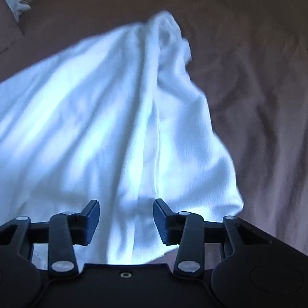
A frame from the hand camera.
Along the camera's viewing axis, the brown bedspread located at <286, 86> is 7.1 in out.
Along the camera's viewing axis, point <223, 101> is 7.6 in out.
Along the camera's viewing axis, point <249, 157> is 6.7 in out.
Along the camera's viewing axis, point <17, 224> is 2.8 in out.
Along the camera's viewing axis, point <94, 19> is 11.8 in out.
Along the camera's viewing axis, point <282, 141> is 6.6 in out.
